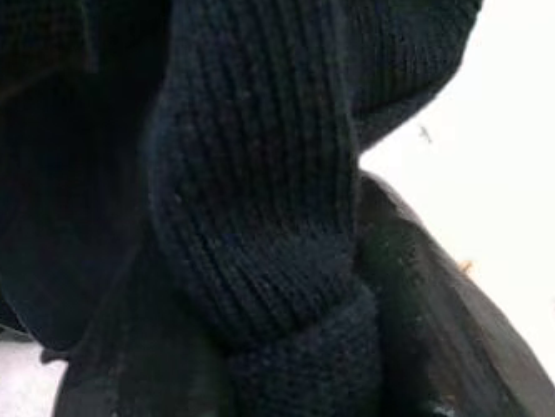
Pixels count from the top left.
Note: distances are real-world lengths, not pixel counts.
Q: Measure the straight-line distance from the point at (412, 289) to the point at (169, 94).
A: 1.2 in.
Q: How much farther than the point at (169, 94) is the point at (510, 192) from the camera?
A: 35.0 in.
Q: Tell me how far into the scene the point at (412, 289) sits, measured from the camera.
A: 2.6 in.
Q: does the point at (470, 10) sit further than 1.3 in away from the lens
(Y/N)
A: Y.
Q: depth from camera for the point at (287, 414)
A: 2.4 in.
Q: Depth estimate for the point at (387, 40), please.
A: 3.0 in.
